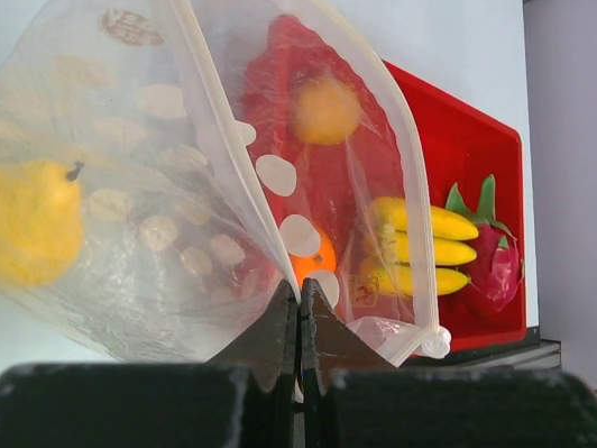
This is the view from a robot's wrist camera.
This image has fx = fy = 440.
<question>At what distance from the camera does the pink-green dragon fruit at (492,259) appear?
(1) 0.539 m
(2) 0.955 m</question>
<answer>1</answer>
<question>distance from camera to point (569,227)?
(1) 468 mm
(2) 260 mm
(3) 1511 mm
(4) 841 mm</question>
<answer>4</answer>
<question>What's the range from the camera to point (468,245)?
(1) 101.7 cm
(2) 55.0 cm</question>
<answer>2</answer>
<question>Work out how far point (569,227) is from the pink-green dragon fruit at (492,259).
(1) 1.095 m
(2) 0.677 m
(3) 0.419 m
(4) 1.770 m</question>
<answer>3</answer>
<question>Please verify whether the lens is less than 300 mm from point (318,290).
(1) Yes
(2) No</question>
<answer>1</answer>
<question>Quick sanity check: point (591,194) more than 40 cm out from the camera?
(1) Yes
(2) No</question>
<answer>1</answer>
